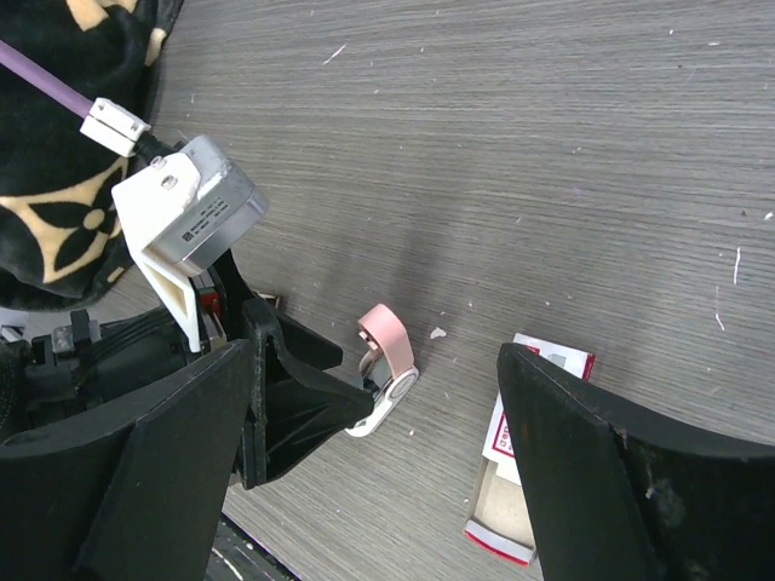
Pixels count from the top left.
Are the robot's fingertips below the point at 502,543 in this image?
No.
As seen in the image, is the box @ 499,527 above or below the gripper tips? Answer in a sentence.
In the image, the box @ 499,527 is below the gripper tips.
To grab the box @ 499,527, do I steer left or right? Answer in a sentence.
With the gripper as reference, the box @ 499,527 sits to the right.
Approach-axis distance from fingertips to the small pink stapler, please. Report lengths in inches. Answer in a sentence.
Along the tool axis, the small pink stapler sits beyond the tool tip by 2.5 inches.
